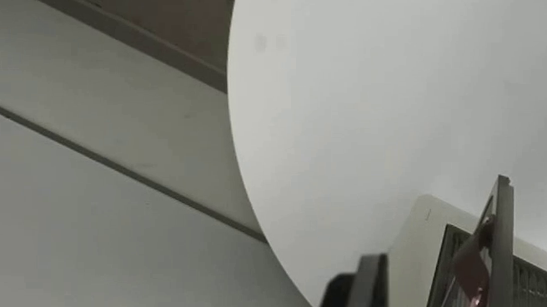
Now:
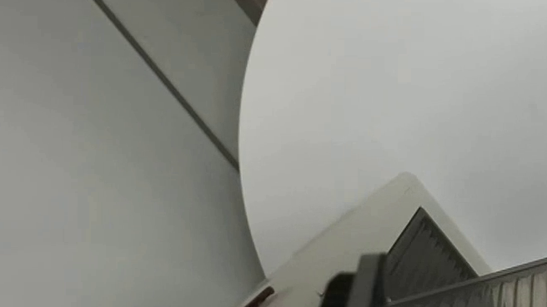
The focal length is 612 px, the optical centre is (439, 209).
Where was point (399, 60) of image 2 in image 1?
[368, 97]
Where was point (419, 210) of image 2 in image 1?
[448, 228]
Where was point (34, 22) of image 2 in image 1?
[49, 201]
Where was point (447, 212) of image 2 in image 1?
[475, 214]
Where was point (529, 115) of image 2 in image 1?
[510, 94]
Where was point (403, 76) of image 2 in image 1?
[378, 111]
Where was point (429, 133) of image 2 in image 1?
[426, 150]
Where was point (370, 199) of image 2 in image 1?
[401, 232]
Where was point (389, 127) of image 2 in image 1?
[388, 161]
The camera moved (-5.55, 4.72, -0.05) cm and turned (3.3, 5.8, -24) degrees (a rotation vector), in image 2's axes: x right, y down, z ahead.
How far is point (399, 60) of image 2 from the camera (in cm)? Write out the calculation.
Match in image 1: (368, 97)
Lens distortion: small
With the camera's turn undone = (368, 97) rotated by (-3.3, -5.8, 24) degrees = (352, 99)
Disparity in x = 352 - 399 = -47 px
Pixels from centre = 352 - 439 = -87 px
Depth = (focal length * move right - pixels from centre * move ahead) / disparity = (612 * (-5.55) - (-87) * (-0.05)) / (-47) = (-3396.6 - 4.35) / (-47) = -3400.95 / (-47) = 72.4 cm
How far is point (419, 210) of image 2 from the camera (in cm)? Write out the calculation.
Match in image 1: (448, 228)
Lens distortion: small
With the camera's turn undone = (448, 228) rotated by (-3.3, -5.8, 24) degrees = (372, 252)
Disparity in x = 372 - 419 = -47 px
Pixels from centre = 372 - 439 = -67 px
Depth = (focal length * move right - pixels from centre * move ahead) / disparity = (612 * (-5.55) - (-67) * (-0.05)) / (-47) = (-3396.6 - 3.35) / (-47) = -3399.95 / (-47) = 72.3 cm
